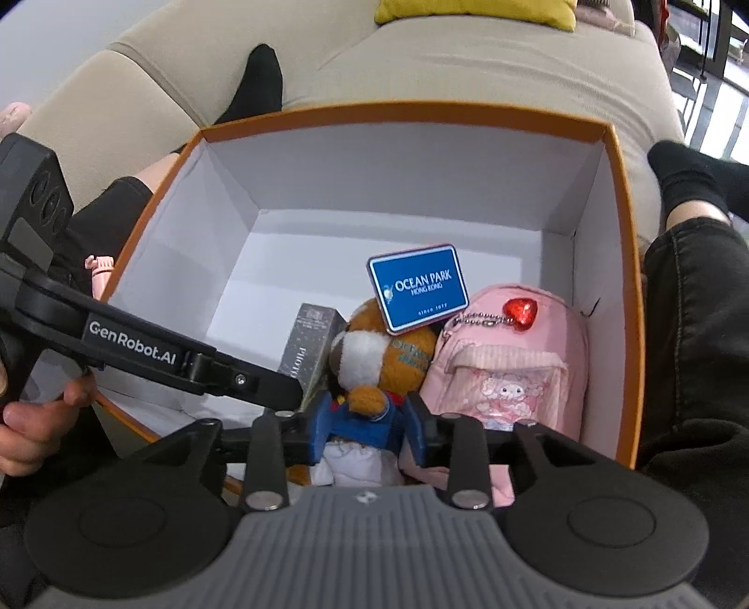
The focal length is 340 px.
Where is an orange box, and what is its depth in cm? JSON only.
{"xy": [627, 262], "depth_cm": 10.5}
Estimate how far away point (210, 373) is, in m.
0.131
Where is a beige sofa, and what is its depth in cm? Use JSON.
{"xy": [421, 61], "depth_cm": 37.3}
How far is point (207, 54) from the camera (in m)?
0.378
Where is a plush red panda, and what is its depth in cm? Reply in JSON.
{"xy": [374, 369], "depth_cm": 15.4}
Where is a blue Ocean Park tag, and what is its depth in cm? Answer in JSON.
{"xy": [418, 288], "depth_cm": 16.4}
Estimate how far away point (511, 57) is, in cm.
32.8
